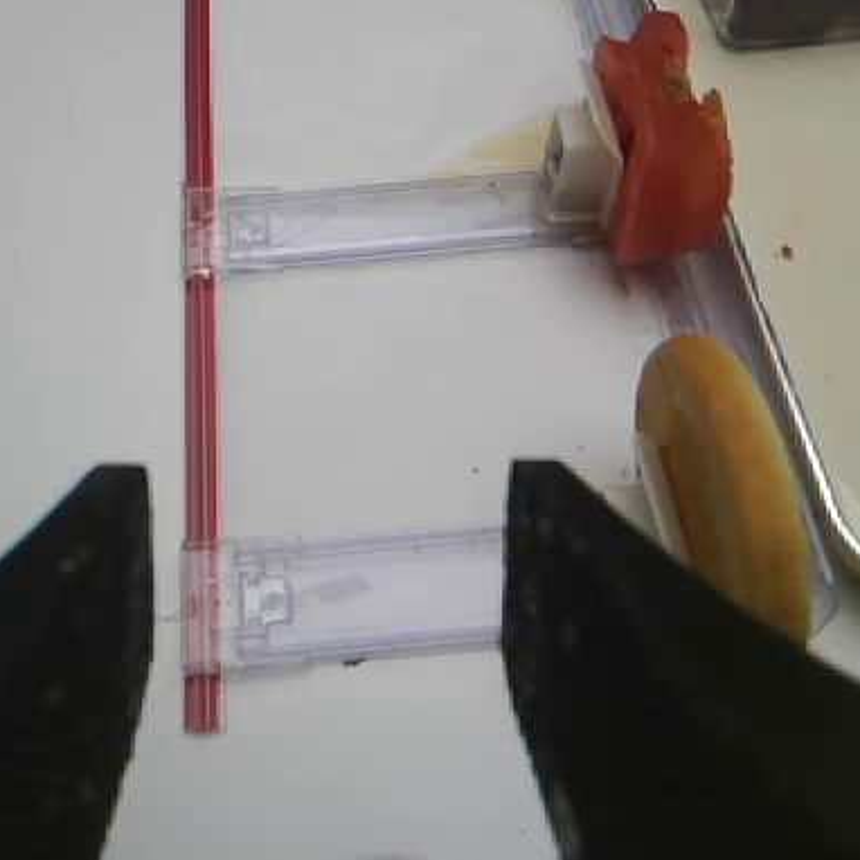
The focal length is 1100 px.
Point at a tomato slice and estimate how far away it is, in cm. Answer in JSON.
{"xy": [672, 196], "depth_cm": 35.1}
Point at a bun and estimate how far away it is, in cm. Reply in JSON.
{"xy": [703, 415], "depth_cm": 26.7}
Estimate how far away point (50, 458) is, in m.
0.364
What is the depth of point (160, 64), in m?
0.464
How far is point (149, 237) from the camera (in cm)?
41.3
